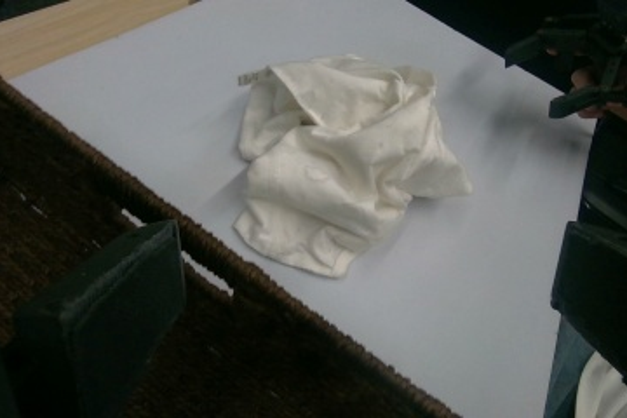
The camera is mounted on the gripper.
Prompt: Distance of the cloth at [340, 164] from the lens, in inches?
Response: 11.3 inches

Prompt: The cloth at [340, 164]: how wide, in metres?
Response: 0.179 metres

